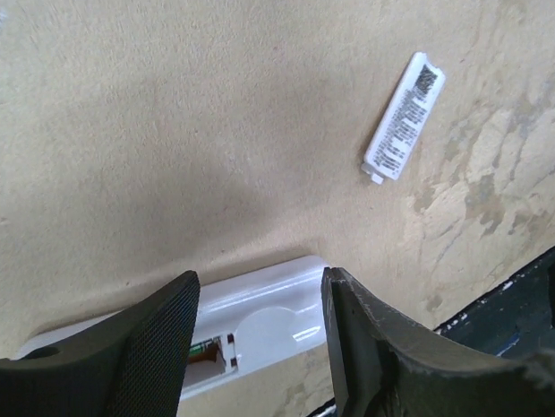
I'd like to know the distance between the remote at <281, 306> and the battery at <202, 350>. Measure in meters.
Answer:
0.038 m
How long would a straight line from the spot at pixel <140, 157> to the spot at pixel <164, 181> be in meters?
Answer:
My estimate is 0.012 m.
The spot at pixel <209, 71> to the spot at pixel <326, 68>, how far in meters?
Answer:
Around 0.049 m.
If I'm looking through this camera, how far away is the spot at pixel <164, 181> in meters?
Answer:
That's 0.147 m.
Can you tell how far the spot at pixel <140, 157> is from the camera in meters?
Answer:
Its depth is about 0.140 m.
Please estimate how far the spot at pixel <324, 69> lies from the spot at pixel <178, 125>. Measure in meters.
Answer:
About 0.064 m, straight-line.
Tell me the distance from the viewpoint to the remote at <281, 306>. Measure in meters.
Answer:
Maybe 0.165 m.
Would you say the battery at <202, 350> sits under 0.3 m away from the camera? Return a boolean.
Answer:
True
